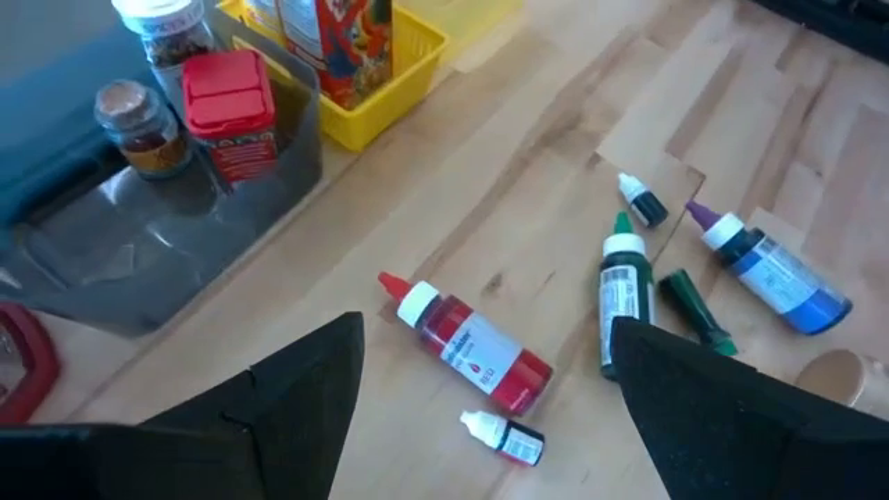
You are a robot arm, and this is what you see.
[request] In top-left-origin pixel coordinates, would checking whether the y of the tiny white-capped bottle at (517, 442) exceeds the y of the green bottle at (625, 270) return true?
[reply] yes
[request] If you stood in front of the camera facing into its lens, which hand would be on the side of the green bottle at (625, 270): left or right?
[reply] left
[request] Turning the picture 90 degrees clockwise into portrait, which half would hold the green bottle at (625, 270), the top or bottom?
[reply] bottom
